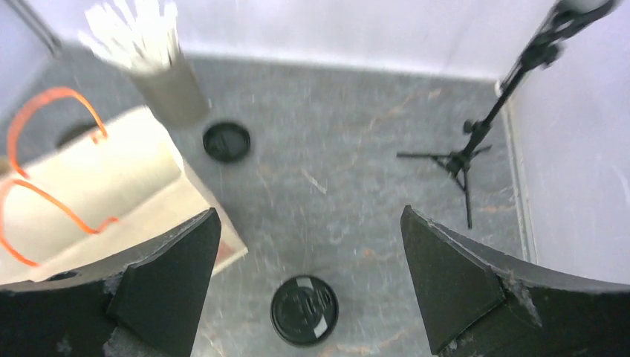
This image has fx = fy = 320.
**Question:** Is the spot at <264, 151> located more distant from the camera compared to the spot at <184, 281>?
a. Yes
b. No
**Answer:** a. Yes

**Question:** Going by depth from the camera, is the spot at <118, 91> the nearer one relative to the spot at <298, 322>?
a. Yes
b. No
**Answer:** b. No

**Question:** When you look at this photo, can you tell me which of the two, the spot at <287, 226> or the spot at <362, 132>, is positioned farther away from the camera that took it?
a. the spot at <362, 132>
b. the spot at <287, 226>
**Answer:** a. the spot at <362, 132>

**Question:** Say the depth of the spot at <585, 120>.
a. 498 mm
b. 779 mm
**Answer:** a. 498 mm

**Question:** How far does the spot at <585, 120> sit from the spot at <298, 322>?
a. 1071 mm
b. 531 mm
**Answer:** b. 531 mm

